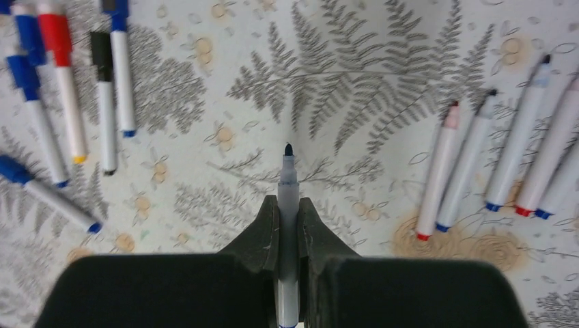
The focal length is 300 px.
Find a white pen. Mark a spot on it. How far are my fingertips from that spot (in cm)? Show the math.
Where the fingertips would meet: at (290, 203), depth ≈ 14.9 cm
White pen: at (531, 105), depth ≈ 15.6 cm
Forward = object depth - fingertip depth = 15.6 - 14.9 = 0.7 cm
Right of the fingertips ≈ 12.9 cm
Down from the fingertips ≈ -5.1 cm
Straight-line distance = √(forward² + right² + down²) = √(0.7² + 12.9² + (-5.1)²) = 13.9 cm
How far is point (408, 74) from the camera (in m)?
0.173
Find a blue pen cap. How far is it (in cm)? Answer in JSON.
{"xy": [13, 170], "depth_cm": 24.7}
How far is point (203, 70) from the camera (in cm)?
20.0
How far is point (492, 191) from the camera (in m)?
0.171
